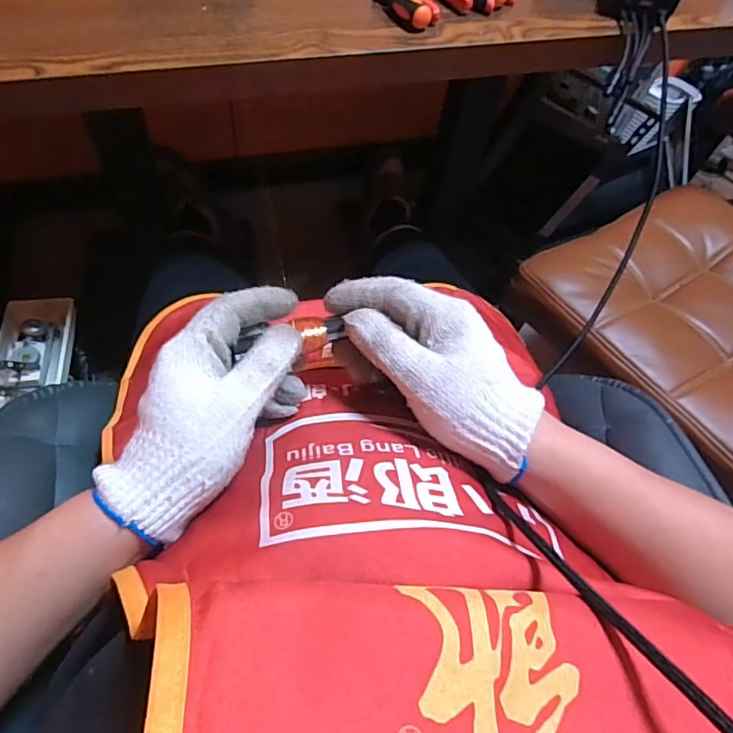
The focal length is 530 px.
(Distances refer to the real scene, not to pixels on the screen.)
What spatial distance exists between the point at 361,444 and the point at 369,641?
0.147 m

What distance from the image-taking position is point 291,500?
28.6cm

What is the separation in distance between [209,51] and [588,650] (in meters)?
0.564

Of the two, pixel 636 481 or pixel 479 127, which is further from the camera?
pixel 479 127

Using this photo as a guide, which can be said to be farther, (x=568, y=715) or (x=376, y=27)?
(x=376, y=27)

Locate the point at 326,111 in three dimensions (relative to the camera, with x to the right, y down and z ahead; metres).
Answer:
(-0.092, -0.581, 1.164)

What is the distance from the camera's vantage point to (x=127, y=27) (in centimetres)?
50.9

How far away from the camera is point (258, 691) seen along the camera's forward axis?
0.180m

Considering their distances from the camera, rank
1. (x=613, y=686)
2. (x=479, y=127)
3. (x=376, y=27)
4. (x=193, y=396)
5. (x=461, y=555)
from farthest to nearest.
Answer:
(x=479, y=127), (x=376, y=27), (x=193, y=396), (x=461, y=555), (x=613, y=686)

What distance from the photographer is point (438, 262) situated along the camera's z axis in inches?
31.87

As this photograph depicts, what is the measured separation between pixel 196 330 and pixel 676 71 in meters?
1.602

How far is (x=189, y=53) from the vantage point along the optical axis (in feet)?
1.628

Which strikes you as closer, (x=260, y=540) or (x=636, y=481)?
(x=260, y=540)

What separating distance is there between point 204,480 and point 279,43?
1.483 ft

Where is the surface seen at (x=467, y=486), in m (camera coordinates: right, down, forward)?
(0.059, 0.069, 0.325)

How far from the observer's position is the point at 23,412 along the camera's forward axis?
1.657 feet

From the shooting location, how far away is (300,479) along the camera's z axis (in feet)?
1.001

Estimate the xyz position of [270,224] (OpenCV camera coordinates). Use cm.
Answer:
(-23.3, -34.7, 125.3)

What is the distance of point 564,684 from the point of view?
20.7cm

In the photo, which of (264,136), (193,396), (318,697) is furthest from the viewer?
(264,136)

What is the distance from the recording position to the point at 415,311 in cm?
33.4

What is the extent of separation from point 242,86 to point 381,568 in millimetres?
1167

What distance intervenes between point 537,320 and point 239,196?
746 mm
